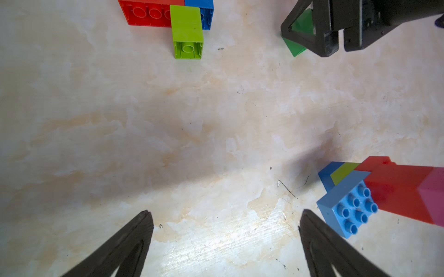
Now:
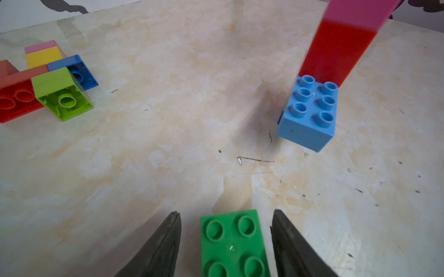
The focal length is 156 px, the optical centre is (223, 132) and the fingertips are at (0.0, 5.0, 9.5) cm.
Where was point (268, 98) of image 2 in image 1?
[327, 146]
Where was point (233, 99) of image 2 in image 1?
[303, 128]
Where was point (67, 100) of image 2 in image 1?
[188, 47]
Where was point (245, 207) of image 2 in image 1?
[265, 214]
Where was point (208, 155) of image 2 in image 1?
[262, 166]
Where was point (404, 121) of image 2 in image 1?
[392, 228]
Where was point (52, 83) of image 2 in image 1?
[187, 29]
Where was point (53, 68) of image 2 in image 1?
[189, 4]
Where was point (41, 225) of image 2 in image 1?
[154, 147]
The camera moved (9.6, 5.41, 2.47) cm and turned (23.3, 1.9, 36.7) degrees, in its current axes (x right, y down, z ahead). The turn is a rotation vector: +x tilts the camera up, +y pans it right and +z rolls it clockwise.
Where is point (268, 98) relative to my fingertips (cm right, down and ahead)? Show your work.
Match in image 1: (327, 146)
Lens distortion: small
Without the rotation = (327, 146) rotated by (-23.3, -1.9, -36.7) degrees = (330, 142)
Parallax in x = 330 − 268 = 62 px
Pixels from centre = 330 − 223 = 107 px
Depth = (focal length × move right − pixels from centre × move ahead) ÷ parallax = (156 × 9.6 − 107 × 2.47) ÷ 62 = (1497.6 − 264.29) ÷ 62 = 1233.31 ÷ 62 = 19.9 cm
Right of the camera ≈ 5.8 cm
Down from the camera ≈ -4.2 cm
From the fingertips = (right, down, depth) − fingertips = (5.8, -4.2, 19.9) − (0.0, 5.0, 9.5) = (5.8, -9.2, 10.4) cm
If I closed now, would that point be between the fingertips? no
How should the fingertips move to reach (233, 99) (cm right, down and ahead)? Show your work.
Match in image 1: (303, 128)
Lens distortion: small
Without the rotation = (303, 128) rotated by (-23.3, -1.9, -36.7) degrees = (299, 142)
Parallax in x = 299 − 233 = 66 px
Pixels from centre = 299 − 223 = 76 px
Depth = (focal length × move right − pixels from centre × move ahead) ÷ parallax = (156 × 9.6 − 76 × 2.47) ÷ 66 = (1497.6 − 187.72) ÷ 66 = 1309.88 ÷ 66 = 19.8 cm
Right of the camera ≈ 1.3 cm
Down from the camera ≈ -4.0 cm
From the fingertips = (right, down, depth) − fingertips = (1.3, -4.0, 19.8) − (0.0, 5.0, 9.5) = (1.3, -9.0, 10.3) cm
If I closed now, would that point be between the fingertips? no
